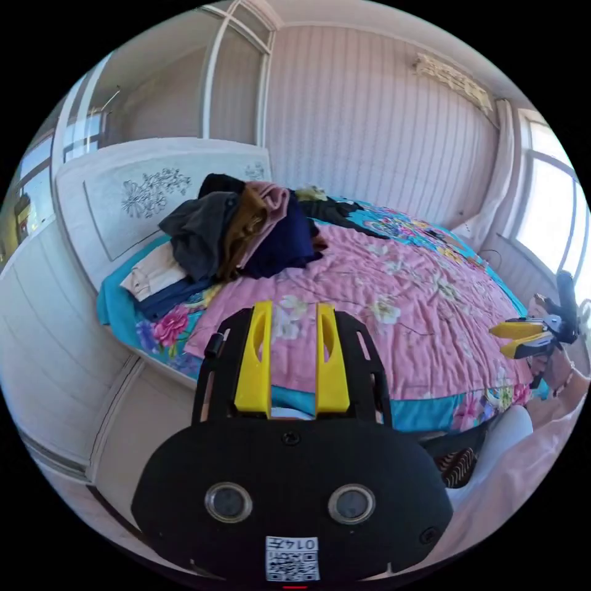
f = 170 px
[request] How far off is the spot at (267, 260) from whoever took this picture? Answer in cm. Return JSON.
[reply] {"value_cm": 45.3}
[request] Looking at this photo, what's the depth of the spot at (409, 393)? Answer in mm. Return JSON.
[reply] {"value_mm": 285}
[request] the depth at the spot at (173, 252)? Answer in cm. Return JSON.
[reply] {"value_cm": 45.0}
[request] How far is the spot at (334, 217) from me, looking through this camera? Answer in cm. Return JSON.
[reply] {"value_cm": 101.1}
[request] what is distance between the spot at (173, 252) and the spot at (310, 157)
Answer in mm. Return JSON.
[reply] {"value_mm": 1871}
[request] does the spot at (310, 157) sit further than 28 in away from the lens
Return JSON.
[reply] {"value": true}
